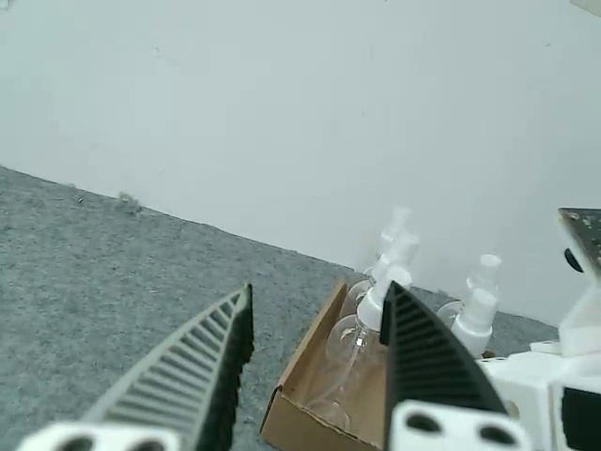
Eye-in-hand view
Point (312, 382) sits thirty-seven centimetres from the camera.
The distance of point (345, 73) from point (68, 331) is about thirty-eight centimetres.
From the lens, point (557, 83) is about forty-six centimetres away.
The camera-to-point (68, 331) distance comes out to thirty-five centimetres.
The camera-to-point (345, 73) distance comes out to forty-eight centimetres.
